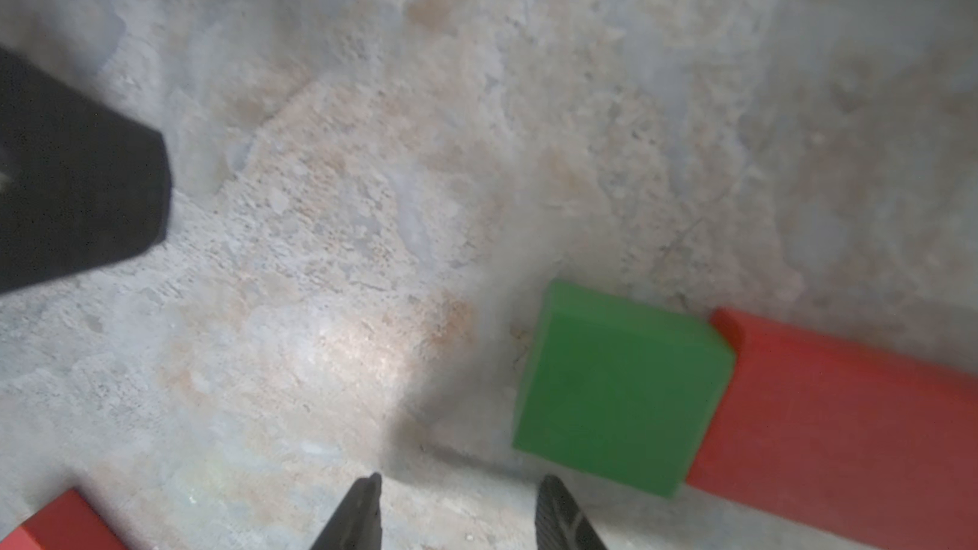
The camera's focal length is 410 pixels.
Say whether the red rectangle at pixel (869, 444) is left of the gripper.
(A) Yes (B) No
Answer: (B)
